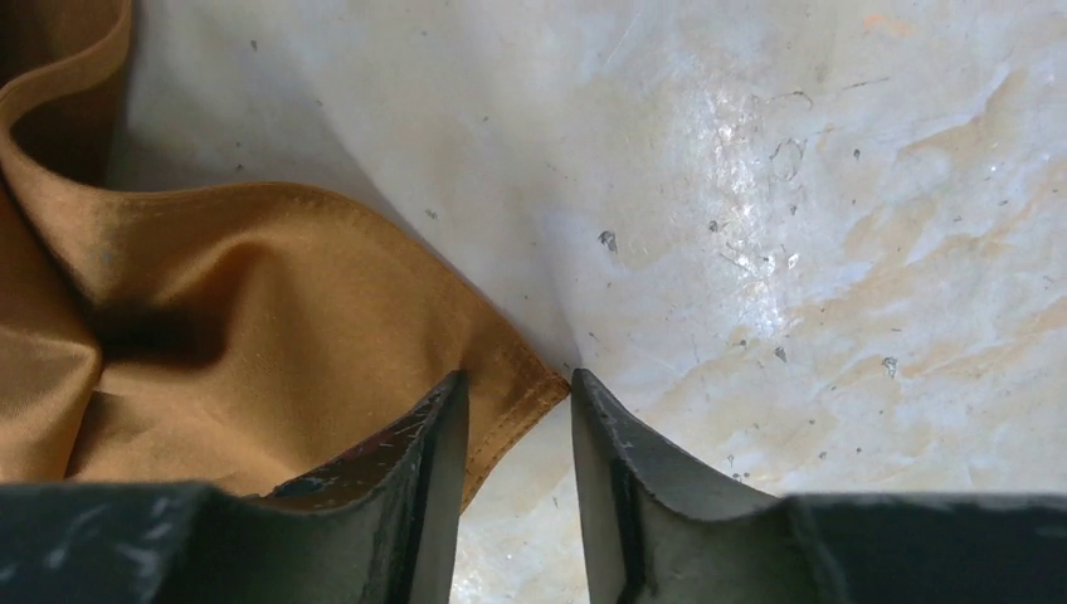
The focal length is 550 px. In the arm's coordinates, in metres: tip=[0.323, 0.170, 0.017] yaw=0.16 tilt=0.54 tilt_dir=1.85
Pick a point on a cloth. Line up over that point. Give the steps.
Cloth: at (234, 324)
Spot straight below the gripper: (519, 380)
Error right in the picture ≈ -0.072 m
Error up in the picture ≈ 0.018 m
Picture right, in the arm's axes = (cos(yaw), sin(yaw)) = (cos(0.16), sin(0.16)) = (0.987, 0.159)
Picture up, in the arm's axes = (-sin(yaw), cos(yaw)) = (-0.159, 0.987)
Move = error right × picture right + error up × picture up = -0.072 × (0.987, 0.159) + 0.018 × (-0.159, 0.987) = (-0.074, 0.006) m
New position = tip + move = (0.323, 0.170) + (-0.074, 0.006) = (0.249, 0.176) m
Distance to move = √((-0.074)² + 0.006²) = 0.074 m
Lined up to begin with (within 0.02 m)? 0.074 ≥ 0.02, so no
